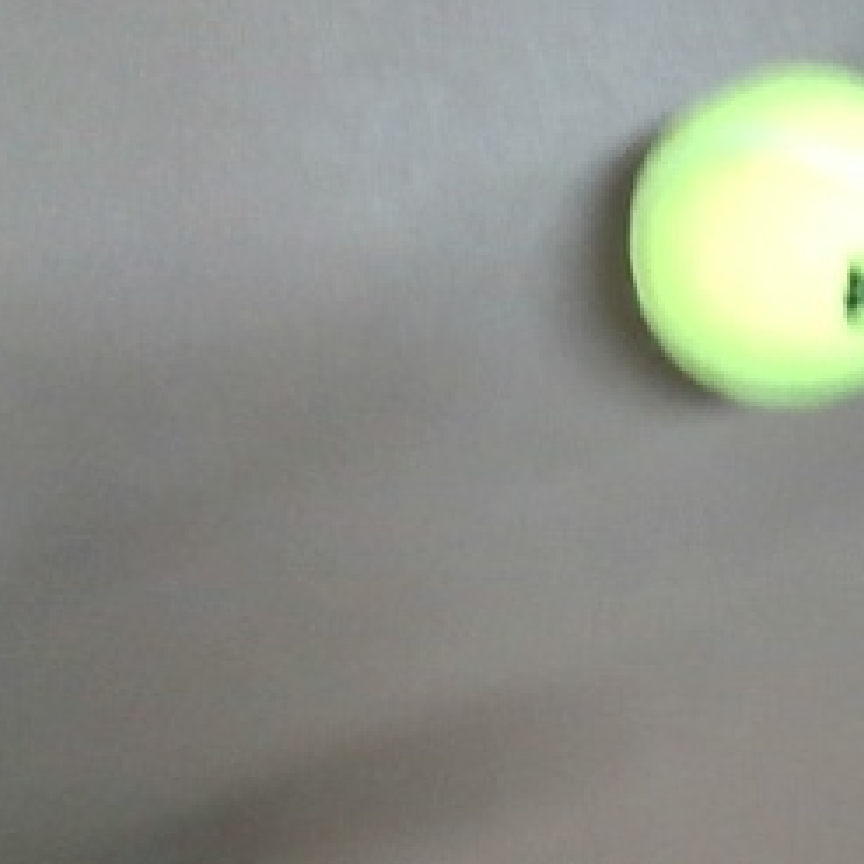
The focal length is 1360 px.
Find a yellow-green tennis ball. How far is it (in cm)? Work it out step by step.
Position in the image: (795, 208)
Endpoints: (794, 68), (794, 404)
Span in the image = 404 - 68 = 336 px
Physical span ≈ 6.7 cm
Distance from the camera = focal length * physical span / span in the image = 1360 * 6.7 / 336 = 27.1 cm
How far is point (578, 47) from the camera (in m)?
0.30
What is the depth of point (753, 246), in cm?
25.9
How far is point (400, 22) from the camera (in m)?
0.29
